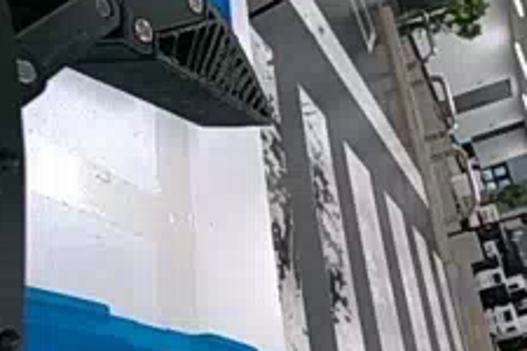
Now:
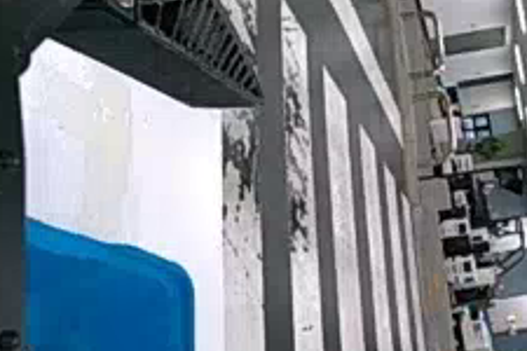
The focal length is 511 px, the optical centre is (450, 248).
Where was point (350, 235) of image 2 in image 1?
[388, 299]
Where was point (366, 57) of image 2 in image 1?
[382, 127]
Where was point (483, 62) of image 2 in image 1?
[493, 114]
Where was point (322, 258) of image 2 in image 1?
[364, 326]
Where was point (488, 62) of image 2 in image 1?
[498, 113]
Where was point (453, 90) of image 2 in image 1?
[468, 145]
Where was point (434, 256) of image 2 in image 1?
[473, 309]
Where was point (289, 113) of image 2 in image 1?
[317, 190]
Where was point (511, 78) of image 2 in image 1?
[523, 125]
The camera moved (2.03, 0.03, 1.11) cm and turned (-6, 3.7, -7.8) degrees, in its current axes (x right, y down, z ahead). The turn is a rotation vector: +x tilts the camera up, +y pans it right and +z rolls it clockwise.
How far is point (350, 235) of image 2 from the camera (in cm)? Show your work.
Same point in image 1: (388, 299)
Lens distortion: small
With the camera's turn undone = (388, 299) rotated by (6, -3.7, 7.8) degrees = (352, 235)
Parallax in x = 352 - 350 = 2 px, too small to triangulate
Depth by eye ~ 391.4 cm
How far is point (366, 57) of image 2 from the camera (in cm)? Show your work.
Same point in image 1: (382, 127)
Lens distortion: small
With the camera's turn undone = (382, 127) rotated by (6, -3.7, 7.8) degrees = (367, 57)
Parallax in x = 367 - 366 = 1 px, too small to triangulate
Depth by eye ~ 554.4 cm
